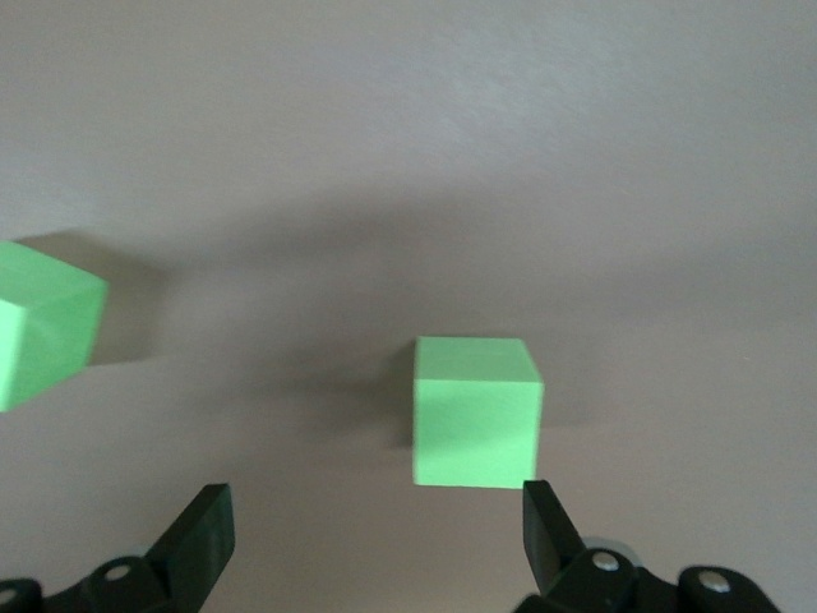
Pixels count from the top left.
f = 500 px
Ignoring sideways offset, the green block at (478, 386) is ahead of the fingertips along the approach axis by 0.074 m.
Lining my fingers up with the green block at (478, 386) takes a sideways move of 0.043 m to the right.
